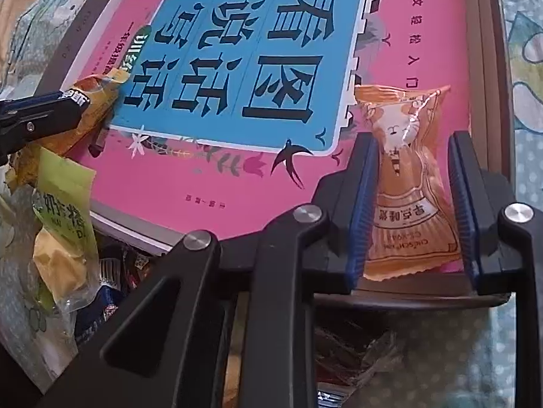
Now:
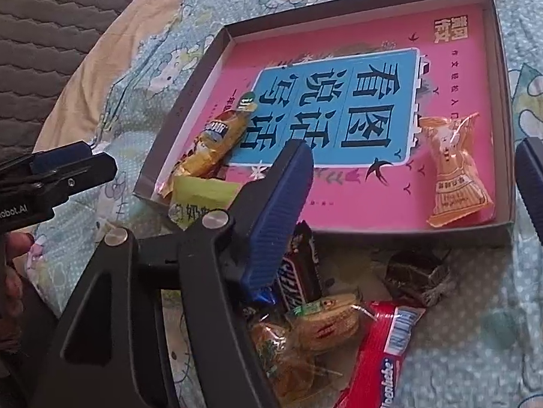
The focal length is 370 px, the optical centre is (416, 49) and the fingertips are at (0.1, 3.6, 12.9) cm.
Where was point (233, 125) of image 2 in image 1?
[119, 71]
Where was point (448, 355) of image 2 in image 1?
out of view
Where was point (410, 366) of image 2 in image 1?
out of view
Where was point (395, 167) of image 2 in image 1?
[315, 159]
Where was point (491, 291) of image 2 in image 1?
[456, 369]
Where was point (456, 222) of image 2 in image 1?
[406, 278]
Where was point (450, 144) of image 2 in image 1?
[403, 142]
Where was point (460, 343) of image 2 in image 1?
out of view
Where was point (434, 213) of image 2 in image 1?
[370, 257]
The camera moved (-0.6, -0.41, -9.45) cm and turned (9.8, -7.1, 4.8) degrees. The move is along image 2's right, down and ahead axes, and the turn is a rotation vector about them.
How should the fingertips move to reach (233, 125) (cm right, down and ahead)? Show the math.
In image 1: (119, 71)
Lens distortion: too large to triangulate
Depth by eye ≈ 27.9 cm
Right of the camera ≈ -15.4 cm
Down from the camera ≈ 6.4 cm
From the fingertips = (right, down, depth) - fingertips = (-15.4, 6.4, 27.9) - (0.1, 3.6, 12.9) = (-15.5, 2.8, 15.0) cm
Is that point where the fingertips would close? no
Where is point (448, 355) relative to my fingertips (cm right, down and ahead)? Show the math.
In image 1: out of view, so can't triangulate
Depth by eye ≈ 14.4 cm
Right of the camera ≈ 1.7 cm
Down from the camera ≈ 16.1 cm
From the fingertips = (right, down, depth) - fingertips = (1.7, 16.1, 14.4) - (0.1, 3.6, 12.9) = (1.6, 12.5, 1.5) cm
Is that point where the fingertips would close? no
